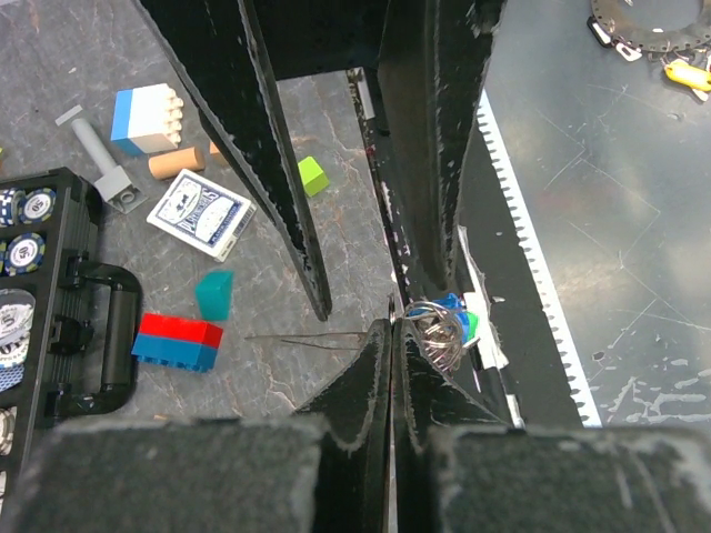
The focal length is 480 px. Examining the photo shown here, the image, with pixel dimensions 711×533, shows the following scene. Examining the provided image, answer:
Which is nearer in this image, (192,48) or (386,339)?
(192,48)

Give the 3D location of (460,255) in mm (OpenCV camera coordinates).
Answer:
(97, -10, 437)

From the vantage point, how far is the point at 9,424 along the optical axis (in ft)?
1.404

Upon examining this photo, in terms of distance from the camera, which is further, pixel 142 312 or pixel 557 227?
pixel 142 312

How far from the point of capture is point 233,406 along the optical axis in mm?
436

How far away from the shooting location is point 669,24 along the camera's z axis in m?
0.469

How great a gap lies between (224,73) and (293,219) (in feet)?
0.117

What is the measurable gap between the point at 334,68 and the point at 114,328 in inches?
15.24

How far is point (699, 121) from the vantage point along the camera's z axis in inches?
17.00

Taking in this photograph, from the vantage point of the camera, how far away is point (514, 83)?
48.6 cm

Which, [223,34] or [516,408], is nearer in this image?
[223,34]

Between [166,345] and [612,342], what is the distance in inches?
15.15

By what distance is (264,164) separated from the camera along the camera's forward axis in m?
0.110

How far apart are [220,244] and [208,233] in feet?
0.058

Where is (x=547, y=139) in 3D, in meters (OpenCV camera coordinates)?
(0.190, -0.126, 0.459)

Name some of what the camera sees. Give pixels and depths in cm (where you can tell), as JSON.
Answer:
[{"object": "thin silver keyring", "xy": [433, 330]}, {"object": "card deck", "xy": [192, 213], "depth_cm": 48.8}]

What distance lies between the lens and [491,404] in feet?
1.282

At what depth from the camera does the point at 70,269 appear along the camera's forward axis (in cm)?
45.9
